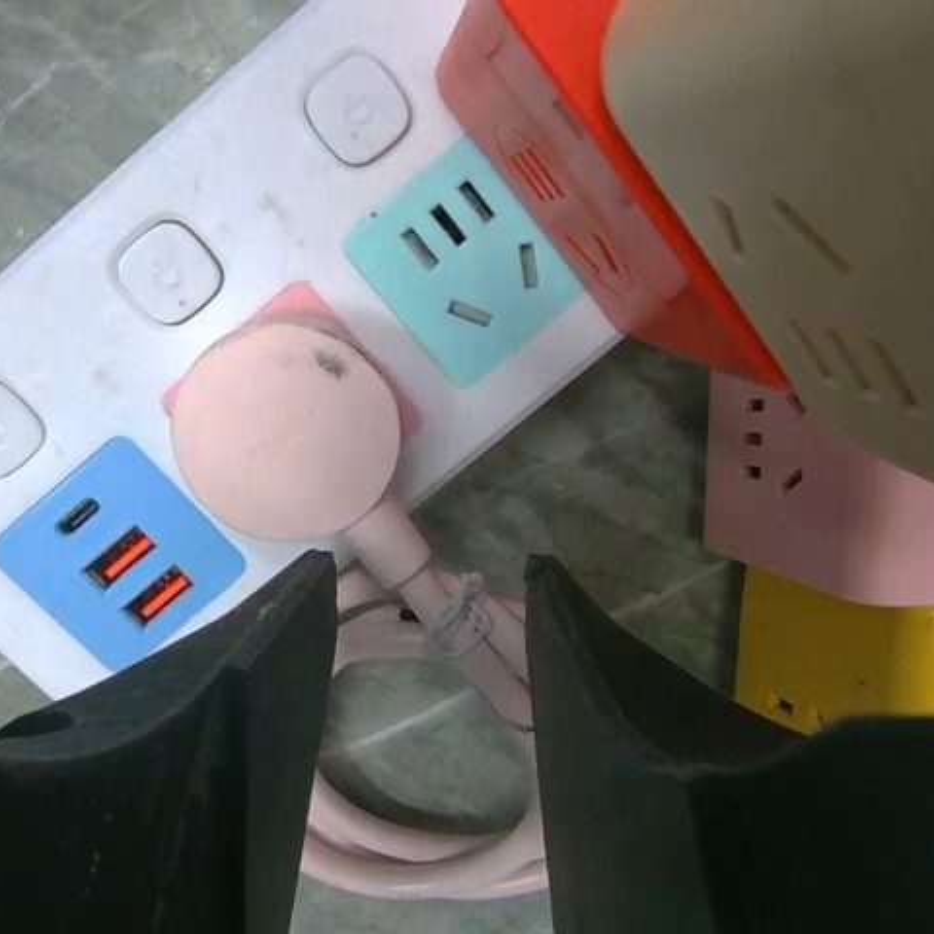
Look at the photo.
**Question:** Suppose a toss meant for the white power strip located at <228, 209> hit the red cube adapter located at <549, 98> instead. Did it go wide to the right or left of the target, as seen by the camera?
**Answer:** right

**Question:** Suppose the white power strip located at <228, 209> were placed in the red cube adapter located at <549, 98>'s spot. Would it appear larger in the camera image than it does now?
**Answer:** yes

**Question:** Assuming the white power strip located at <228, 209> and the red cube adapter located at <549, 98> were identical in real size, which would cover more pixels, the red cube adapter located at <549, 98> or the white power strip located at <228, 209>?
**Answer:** the red cube adapter

